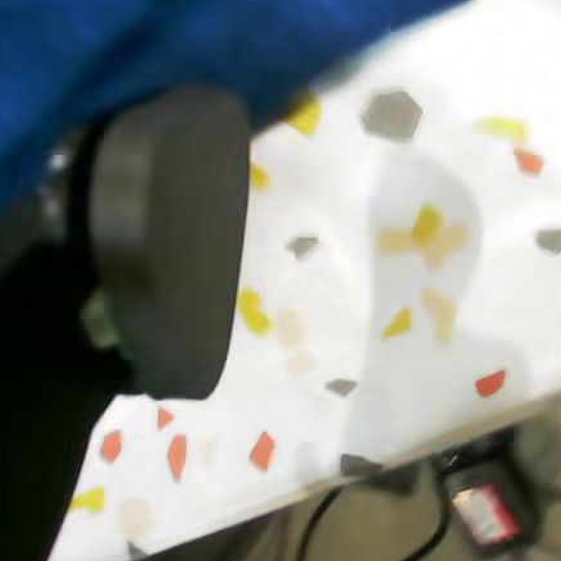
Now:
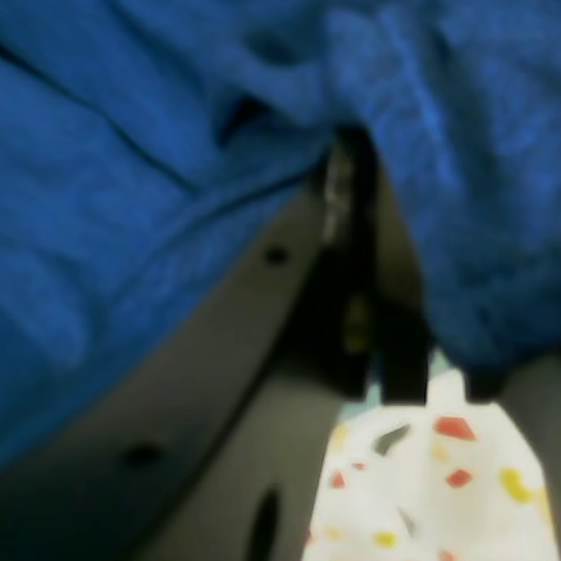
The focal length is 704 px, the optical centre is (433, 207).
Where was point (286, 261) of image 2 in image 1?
on the gripper
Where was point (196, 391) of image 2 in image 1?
on the gripper
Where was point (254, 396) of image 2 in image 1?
on the gripper
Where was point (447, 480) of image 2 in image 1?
hidden
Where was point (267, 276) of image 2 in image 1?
on the gripper
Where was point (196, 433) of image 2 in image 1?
on the gripper
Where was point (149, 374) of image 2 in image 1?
on the gripper
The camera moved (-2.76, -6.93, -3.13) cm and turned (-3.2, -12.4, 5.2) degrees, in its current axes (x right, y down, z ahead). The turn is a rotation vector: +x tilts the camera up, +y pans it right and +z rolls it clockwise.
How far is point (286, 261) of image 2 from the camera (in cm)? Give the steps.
Same point in image 1: it moves with the camera, so can't triangulate
Depth ≈ 8.8 cm
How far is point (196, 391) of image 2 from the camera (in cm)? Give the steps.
Same point in image 1: it moves with the camera, so can't triangulate
Depth ≈ 6.5 cm
